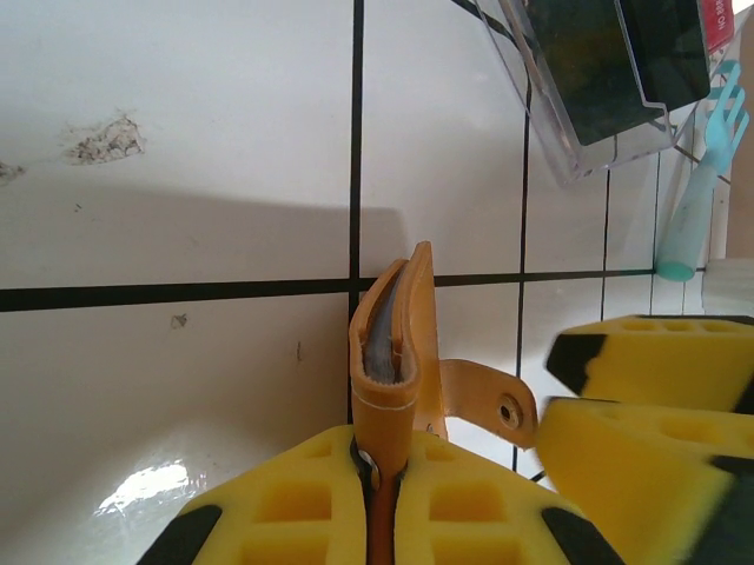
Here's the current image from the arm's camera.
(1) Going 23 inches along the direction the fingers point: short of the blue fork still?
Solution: No
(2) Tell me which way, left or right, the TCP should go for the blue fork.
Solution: Right
